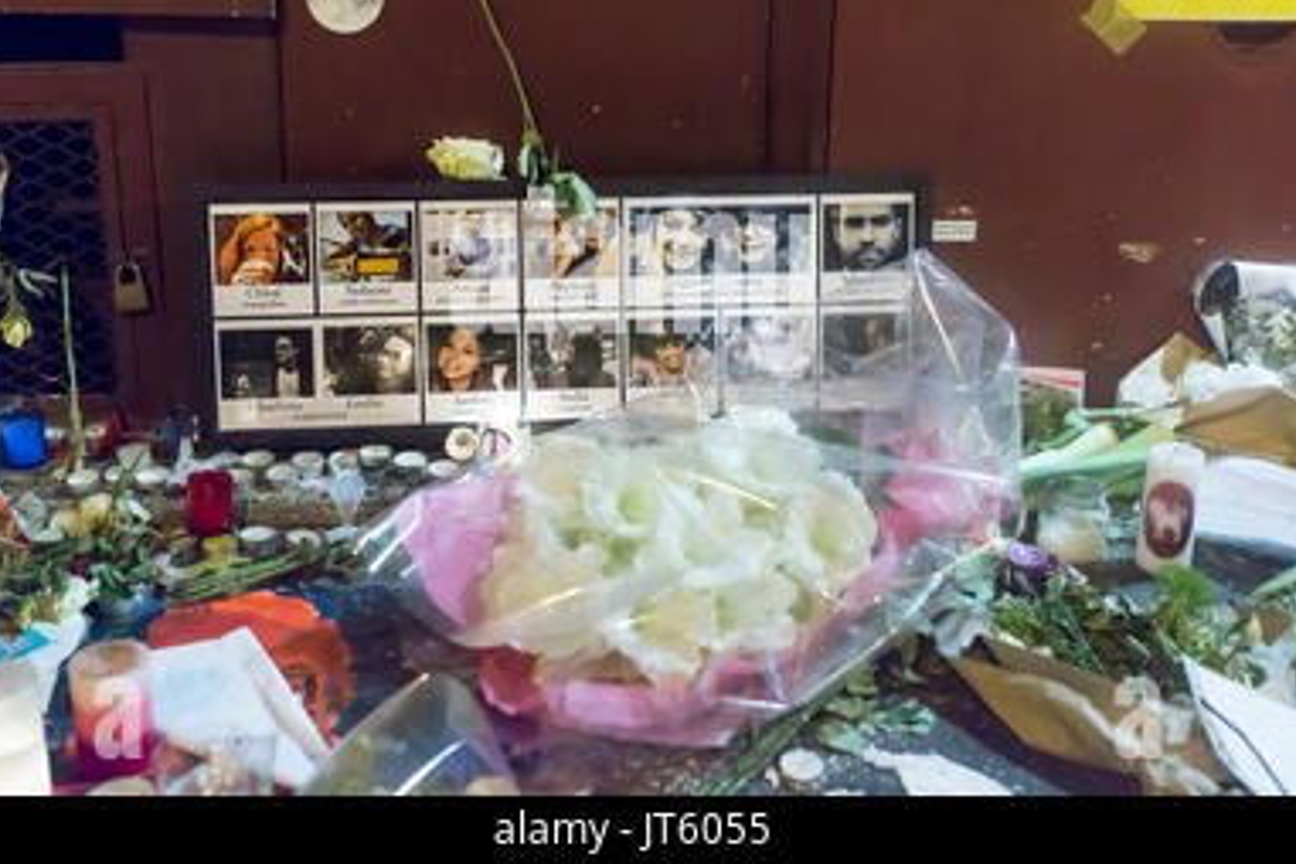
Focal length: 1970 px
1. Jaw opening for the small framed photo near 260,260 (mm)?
Something like 96 mm.
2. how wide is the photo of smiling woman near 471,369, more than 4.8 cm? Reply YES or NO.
YES
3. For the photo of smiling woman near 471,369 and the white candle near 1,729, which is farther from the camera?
I'd go with the photo of smiling woman.
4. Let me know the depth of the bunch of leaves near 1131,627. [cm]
Close to 157.9 cm.
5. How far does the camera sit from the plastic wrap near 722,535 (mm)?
Its depth is about 1518 mm.
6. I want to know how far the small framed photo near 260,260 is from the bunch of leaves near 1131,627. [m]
Roughly 0.862 m in a straight line.
